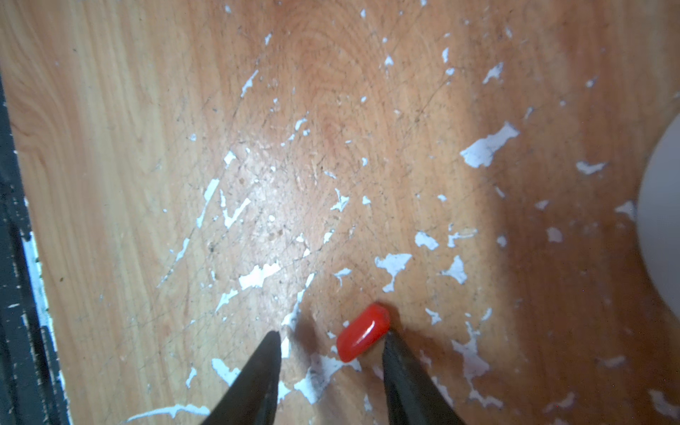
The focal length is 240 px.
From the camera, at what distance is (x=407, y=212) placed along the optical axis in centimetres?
9.5

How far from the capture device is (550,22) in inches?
3.28

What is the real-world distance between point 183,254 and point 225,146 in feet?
0.17

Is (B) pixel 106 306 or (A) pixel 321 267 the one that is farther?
(B) pixel 106 306

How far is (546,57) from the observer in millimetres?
84

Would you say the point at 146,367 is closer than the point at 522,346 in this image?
No

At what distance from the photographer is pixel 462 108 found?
0.294 feet

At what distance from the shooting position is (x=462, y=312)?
3.66 inches

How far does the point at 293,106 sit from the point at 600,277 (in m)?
0.13

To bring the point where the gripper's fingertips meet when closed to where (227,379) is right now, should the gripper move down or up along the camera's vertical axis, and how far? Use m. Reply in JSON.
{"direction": "down", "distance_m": 0.026}

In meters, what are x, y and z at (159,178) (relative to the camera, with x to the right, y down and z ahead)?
(-0.084, -0.013, 0.116)

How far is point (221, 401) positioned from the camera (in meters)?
0.06

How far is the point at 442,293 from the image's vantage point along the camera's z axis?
0.09 meters

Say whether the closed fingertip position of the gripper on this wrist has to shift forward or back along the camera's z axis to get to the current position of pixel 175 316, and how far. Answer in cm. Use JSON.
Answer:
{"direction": "forward", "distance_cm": 2.2}

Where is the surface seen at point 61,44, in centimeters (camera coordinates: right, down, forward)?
(-14.0, -7.9, 12.3)

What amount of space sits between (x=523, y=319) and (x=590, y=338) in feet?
0.07

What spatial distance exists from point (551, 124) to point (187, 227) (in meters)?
0.15

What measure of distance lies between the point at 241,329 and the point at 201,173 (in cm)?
7.1

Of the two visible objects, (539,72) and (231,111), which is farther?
(231,111)

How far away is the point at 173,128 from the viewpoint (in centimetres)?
11.3

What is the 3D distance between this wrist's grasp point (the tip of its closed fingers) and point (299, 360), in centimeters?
2.3

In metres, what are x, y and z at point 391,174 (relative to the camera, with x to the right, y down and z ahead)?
(0.024, -0.012, 0.095)

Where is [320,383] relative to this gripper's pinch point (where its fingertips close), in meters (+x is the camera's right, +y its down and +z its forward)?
(-0.006, 0.022, 0.010)

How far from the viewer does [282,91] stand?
102 millimetres
